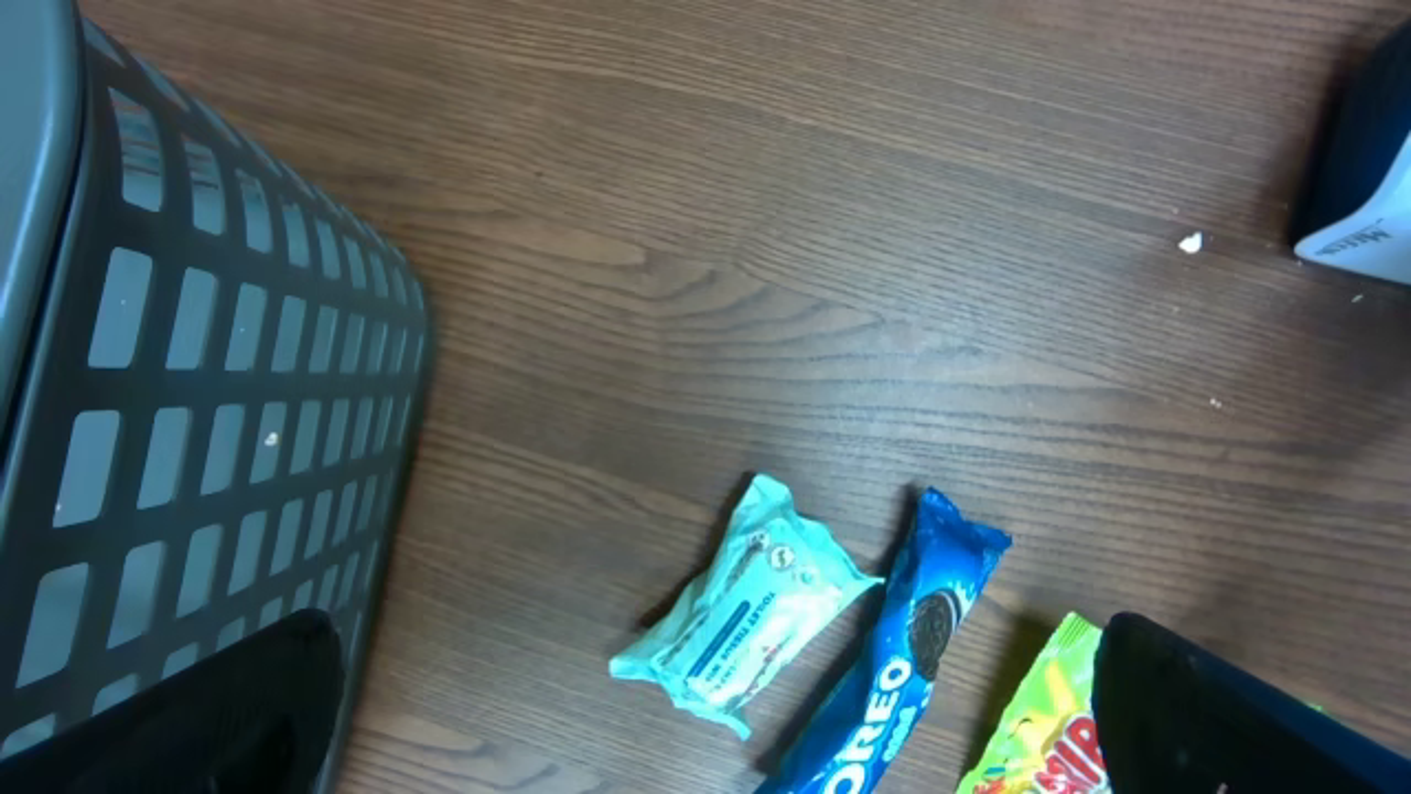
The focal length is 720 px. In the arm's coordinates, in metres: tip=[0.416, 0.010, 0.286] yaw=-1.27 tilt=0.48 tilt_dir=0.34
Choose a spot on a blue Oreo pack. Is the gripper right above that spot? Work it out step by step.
Blue Oreo pack: at (845, 750)
Going straight down, the gripper lands at: (716, 474)
Gap right in the image ≈ 0.063 m
Gap up in the image ≈ -0.128 m
Image right, in the arm's axes = (cos(yaw), sin(yaw)) = (cos(-1.27), sin(-1.27)) = (0.296, -0.955)
Image up, in the arm's axes = (-sin(yaw), cos(yaw)) = (0.955, 0.296)
Move = gap right · image right + gap up · image up = 0.063 · (0.296, -0.955) + (-0.128) · (0.955, 0.296) = (-0.104, -0.098) m
Target = tip + move = (0.416, 0.010) + (-0.104, -0.098) = (0.312, -0.088) m
Length of the move = √((-0.104)² + (-0.098)²) = 0.143 m
Lined up (within 0.02 m)? 0.143 ≥ 0.02, so no
